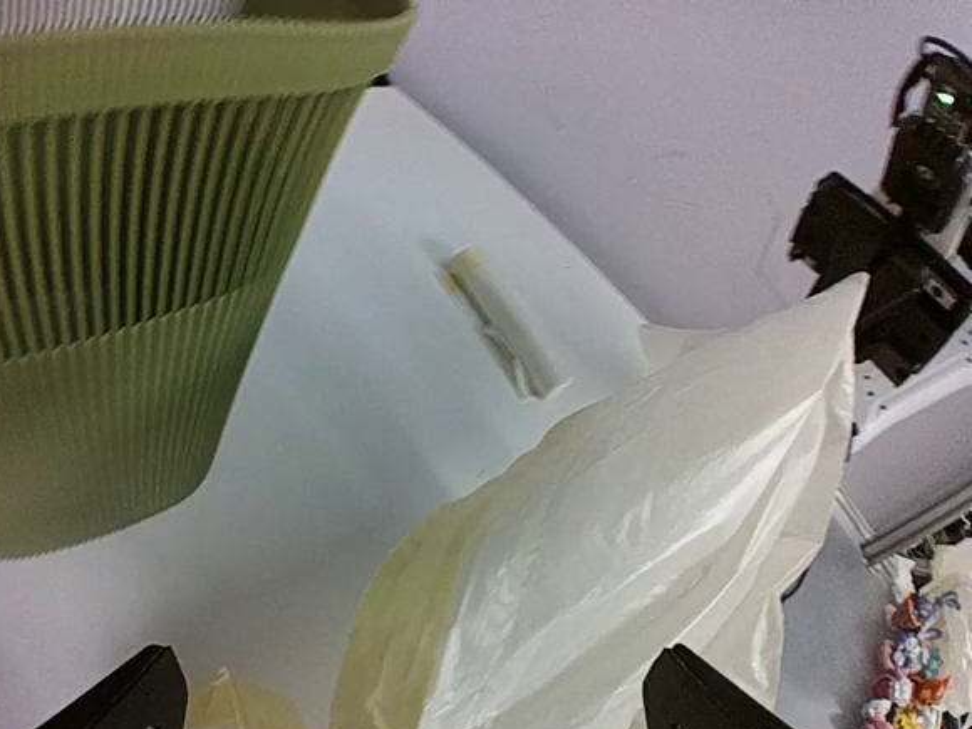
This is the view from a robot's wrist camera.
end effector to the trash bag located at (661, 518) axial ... 6.1 cm.
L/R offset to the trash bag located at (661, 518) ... Right by 7.0 cm.
